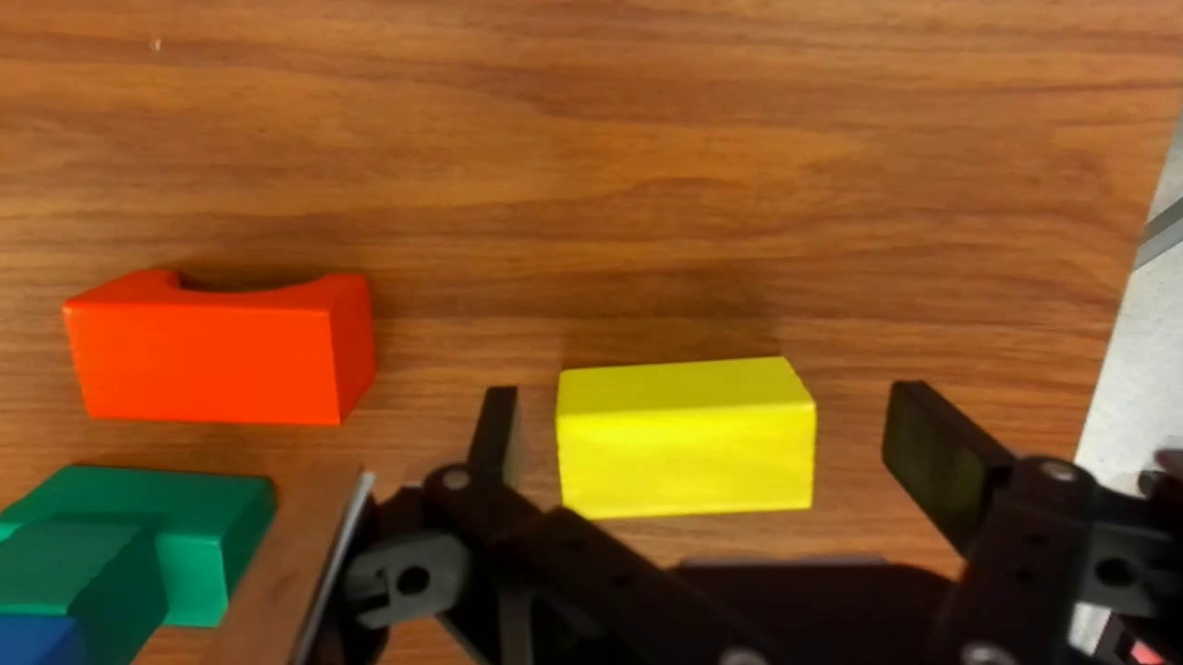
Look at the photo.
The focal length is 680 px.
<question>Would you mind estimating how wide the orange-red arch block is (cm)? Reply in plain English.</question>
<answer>The orange-red arch block: about 3.1 centimetres.</answer>
